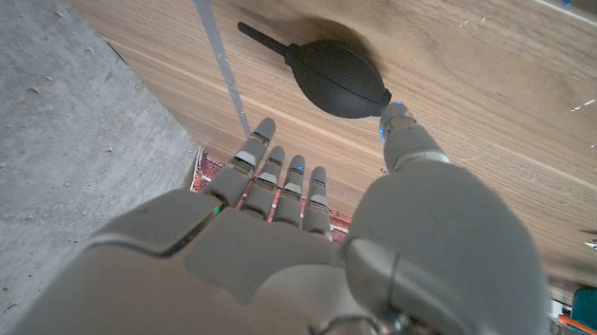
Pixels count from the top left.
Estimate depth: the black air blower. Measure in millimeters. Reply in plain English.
From the lens, the black air blower is about 160 millimeters away.
